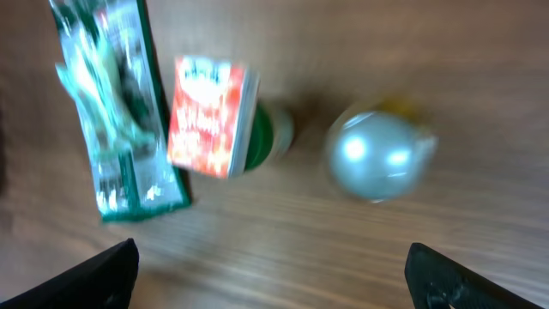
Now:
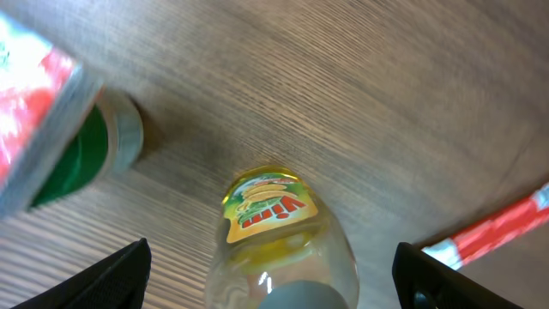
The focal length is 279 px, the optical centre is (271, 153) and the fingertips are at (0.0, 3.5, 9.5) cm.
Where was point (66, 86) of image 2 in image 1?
[243, 82]
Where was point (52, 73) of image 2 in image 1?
[236, 77]
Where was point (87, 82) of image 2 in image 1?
[252, 77]
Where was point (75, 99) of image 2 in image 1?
[249, 90]
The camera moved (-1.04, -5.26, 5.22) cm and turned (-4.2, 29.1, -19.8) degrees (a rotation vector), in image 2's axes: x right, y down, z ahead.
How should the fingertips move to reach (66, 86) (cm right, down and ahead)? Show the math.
Match in image 1: (243, 82)
Lens distortion: small
Without the rotation = (243, 82) rotated by (4.2, -29.1, 19.8) degrees = (116, 10)
Disparity in y = 10 − 86 = -76 px
Pixels from centre = 10 − 153 = -143 px
Depth = (focal length × move down − pixels from centre × move ahead) / disparity = (279 × (-5.26) − (-143) × 5.22) / (-76) = (-1467.54 − (-746.46)) / (-76) = -721.08 / (-76) = 9.5 cm
Right of the camera = (x − centre x) × depth / focal length = (66 − 271) × 9.5 / 279 = -7.0 cm
Down from the camera = (y − centre y) × depth / focal length = (86 − 153) × 9.5 / 279 = -2.3 cm
Offset = (right, down, depth) − fingertips = (-7.0, -2.3, 9.5) − (0.0, 3.5, 9.5) = (-7.0, -5.8, 0.0) cm
Between the fingers? no
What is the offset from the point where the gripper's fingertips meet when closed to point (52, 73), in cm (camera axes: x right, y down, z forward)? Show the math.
Match in image 1: (236, 77)
Lens distortion: small
Without the rotation = (236, 77) rotated by (4.2, -29.1, 19.8) degrees = (109, 0)
Disparity in y = 0 − 73 = -73 px
Pixels from centre = 0 − 153 = -153 px
Depth = (focal length × move down − pixels from centre × move ahead) / disparity = (279 × (-5.26) − (-153) × 5.22) / (-73) = (-1467.54 − (-798.66)) / (-73) = -668.88 / (-73) = 9.2 cm
Right of the camera = (x − centre x) × depth / focal length = (52 − 271) × 9.2 / 279 = -7.2 cm
Down from the camera = (y − centre y) × depth / focal length = (73 − 153) × 9.2 / 279 = -2.6 cm
Offset = (right, down, depth) − fingertips = (-7.2, -2.6, 9.2) − (0.0, 3.5, 9.5) = (-7.2, -6.1, -0.3) cm
Between the fingers? no
